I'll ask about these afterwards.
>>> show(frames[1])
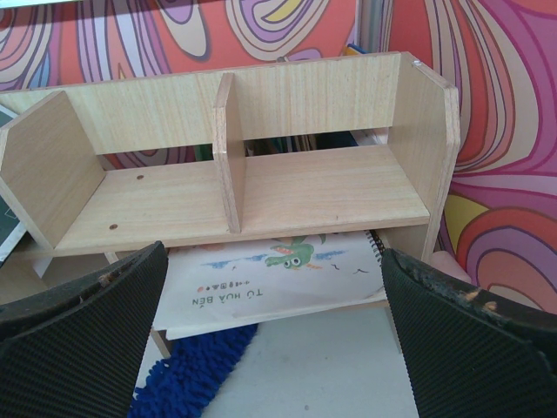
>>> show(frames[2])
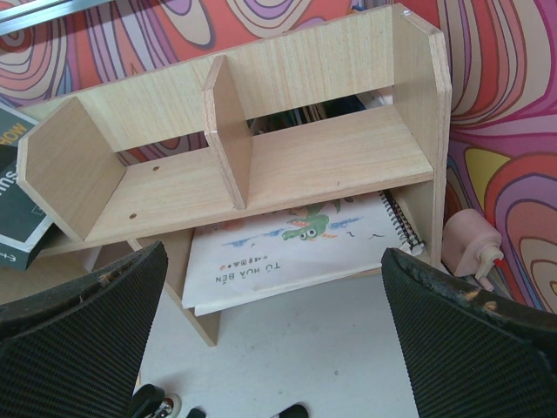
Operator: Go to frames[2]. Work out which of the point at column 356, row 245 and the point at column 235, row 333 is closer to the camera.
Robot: The point at column 356, row 245.
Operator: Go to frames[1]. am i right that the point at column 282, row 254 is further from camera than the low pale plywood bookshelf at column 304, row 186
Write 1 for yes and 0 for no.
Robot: 1
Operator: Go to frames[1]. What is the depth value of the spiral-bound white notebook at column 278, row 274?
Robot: Approximately 43.1 cm.
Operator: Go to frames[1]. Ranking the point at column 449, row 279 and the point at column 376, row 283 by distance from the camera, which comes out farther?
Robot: The point at column 376, row 283.
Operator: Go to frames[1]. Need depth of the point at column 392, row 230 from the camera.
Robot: Approximately 43.4 cm.
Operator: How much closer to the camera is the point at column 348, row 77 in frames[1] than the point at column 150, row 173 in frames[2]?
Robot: 7.6 cm.
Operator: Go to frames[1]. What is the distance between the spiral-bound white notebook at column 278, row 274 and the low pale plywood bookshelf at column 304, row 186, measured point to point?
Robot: Approximately 12.0 cm.
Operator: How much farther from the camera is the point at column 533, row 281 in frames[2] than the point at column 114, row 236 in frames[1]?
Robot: 10.7 cm.
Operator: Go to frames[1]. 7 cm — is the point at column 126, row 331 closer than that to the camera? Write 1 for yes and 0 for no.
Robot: 0
